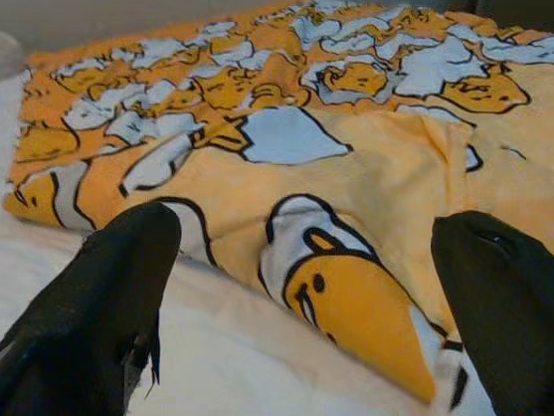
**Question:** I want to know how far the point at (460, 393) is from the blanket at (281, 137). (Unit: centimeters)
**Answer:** Looks like 25.5 centimetres.

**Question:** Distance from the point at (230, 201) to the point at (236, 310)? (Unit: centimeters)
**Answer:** Around 8.8 centimetres, point to point.

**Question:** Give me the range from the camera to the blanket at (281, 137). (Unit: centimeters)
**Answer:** Maybe 38.7 centimetres.

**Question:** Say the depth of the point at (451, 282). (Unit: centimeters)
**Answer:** The point at (451, 282) sits about 9.4 centimetres away.

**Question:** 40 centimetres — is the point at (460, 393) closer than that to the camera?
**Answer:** yes

